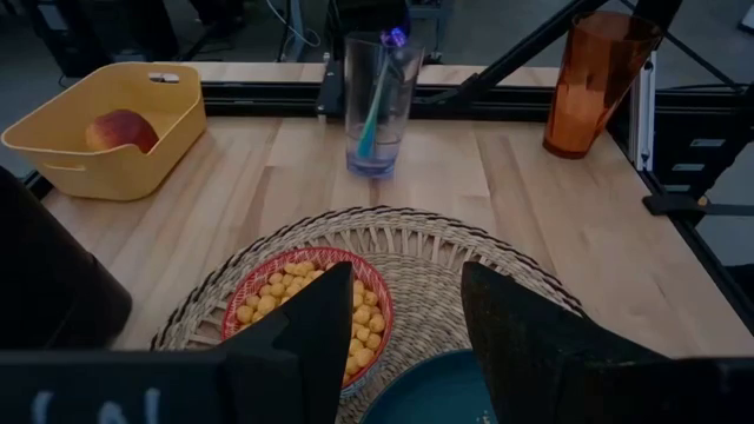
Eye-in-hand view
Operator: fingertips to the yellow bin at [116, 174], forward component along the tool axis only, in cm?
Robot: approx. 29.1 cm
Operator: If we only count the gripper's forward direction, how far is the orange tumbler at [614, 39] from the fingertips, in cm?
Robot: approx. 33.7 cm
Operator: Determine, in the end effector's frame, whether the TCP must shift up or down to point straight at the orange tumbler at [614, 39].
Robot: up
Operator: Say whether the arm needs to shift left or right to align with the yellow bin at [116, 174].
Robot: left
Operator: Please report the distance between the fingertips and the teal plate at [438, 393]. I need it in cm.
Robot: approx. 19.0 cm
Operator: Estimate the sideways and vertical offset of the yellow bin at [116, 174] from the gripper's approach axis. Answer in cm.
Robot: left: 28.8 cm and down: 4.0 cm
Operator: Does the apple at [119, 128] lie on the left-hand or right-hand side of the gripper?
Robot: left
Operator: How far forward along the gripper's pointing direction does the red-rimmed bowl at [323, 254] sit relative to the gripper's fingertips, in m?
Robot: approx. 0.184 m
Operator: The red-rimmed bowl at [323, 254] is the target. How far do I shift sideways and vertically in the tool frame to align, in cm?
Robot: left: 5.6 cm and down: 8.1 cm
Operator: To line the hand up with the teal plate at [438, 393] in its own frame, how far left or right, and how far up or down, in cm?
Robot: right: 3.1 cm and down: 15.2 cm
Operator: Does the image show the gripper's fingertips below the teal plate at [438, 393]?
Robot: no
